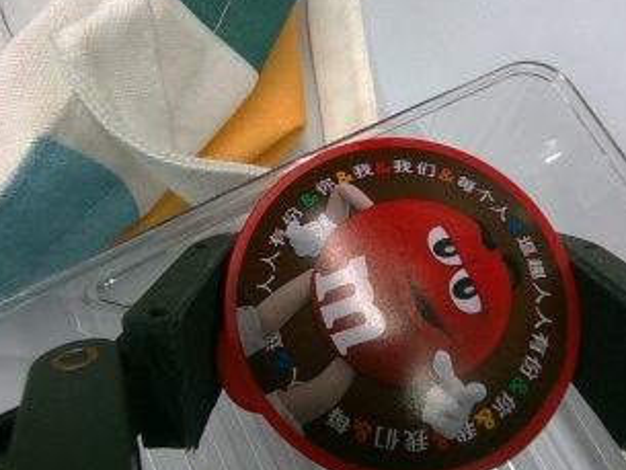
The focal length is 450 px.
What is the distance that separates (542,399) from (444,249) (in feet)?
0.105

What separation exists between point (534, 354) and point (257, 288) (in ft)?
0.172

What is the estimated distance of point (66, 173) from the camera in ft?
0.350

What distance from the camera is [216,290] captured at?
3.36 inches

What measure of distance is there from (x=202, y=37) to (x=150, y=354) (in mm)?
92

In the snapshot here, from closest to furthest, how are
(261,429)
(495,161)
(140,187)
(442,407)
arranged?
(442,407), (140,187), (261,429), (495,161)

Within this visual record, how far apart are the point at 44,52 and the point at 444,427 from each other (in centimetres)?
12.8

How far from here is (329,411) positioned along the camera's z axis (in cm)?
7.8

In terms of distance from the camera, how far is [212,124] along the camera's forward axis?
138 millimetres

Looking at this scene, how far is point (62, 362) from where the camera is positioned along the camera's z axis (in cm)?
6.6

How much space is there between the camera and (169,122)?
119mm

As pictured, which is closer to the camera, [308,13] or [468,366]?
[468,366]

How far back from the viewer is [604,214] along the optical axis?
0.166 m

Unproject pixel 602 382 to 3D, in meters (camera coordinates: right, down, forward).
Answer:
(0.051, 0.026, 0.074)

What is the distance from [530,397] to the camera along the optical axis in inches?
3.02

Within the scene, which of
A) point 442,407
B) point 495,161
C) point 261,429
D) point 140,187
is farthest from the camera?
point 495,161

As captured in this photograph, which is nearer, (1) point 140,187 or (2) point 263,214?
(2) point 263,214

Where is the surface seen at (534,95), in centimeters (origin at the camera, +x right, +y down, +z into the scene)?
(9.4, -5.9, 18.1)

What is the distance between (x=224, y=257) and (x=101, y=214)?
5.3 centimetres

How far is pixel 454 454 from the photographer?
0.075 meters

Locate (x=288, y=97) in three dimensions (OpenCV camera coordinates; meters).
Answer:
(-0.008, -0.049, 0.160)

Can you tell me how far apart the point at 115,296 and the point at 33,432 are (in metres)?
0.122

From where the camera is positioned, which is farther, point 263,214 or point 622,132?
point 622,132
